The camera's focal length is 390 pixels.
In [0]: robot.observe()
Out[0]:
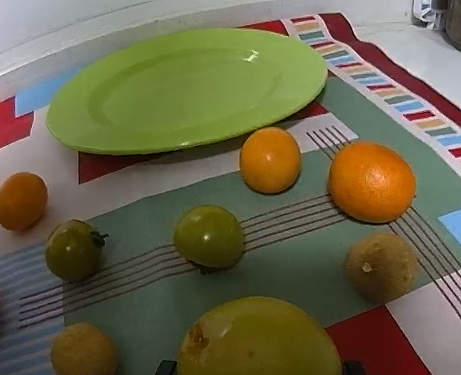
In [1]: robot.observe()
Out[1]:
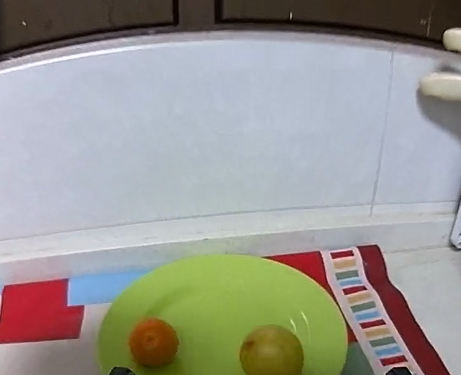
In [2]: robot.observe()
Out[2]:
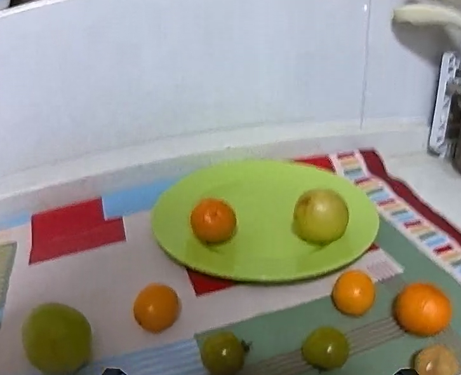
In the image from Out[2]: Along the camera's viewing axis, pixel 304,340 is 0.232 m out.
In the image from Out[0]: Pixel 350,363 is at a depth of 0.098 m.
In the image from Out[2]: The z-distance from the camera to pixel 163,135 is 0.455 m.
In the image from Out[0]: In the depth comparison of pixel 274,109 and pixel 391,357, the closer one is pixel 391,357.
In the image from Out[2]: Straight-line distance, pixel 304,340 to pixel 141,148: 0.303 m.
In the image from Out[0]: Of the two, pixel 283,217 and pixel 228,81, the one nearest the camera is pixel 283,217.
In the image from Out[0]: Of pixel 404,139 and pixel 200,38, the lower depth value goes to pixel 404,139.
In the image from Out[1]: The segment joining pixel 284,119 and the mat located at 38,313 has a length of 0.326 m.
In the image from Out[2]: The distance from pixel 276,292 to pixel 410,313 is 0.107 m.
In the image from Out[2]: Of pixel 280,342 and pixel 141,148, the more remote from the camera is pixel 141,148.
